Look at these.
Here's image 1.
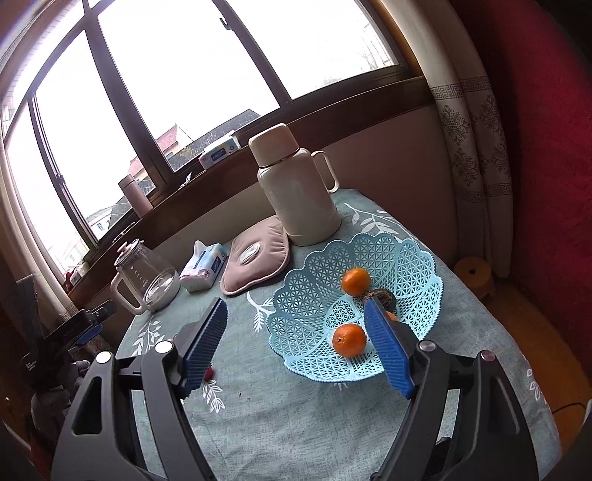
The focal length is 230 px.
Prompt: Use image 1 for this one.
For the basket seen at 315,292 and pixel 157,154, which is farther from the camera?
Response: Pixel 157,154

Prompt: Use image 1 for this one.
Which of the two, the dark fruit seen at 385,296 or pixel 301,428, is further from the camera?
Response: The dark fruit seen at 385,296

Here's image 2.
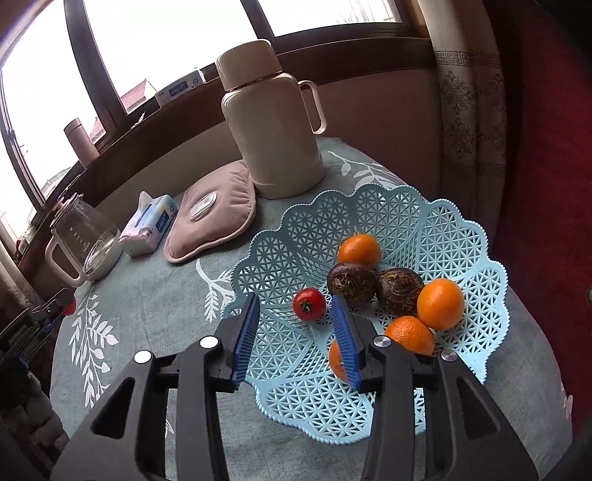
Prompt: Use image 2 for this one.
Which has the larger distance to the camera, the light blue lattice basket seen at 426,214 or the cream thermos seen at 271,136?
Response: The cream thermos

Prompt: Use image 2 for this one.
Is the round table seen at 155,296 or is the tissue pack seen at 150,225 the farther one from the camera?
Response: The tissue pack

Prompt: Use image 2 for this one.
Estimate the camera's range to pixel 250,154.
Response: 324 millimetres

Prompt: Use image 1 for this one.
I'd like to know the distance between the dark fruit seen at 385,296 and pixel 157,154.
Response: 883 millimetres

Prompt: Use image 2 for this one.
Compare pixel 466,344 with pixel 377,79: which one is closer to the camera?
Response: Pixel 466,344

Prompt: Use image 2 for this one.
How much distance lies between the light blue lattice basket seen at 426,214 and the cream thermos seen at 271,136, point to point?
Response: 225 millimetres

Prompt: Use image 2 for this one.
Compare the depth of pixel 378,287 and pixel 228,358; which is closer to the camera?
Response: Pixel 228,358

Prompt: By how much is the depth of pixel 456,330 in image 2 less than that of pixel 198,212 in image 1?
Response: 571 millimetres

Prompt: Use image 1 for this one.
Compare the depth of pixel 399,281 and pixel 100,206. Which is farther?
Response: Pixel 100,206

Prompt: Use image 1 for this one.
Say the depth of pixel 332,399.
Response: 206 millimetres

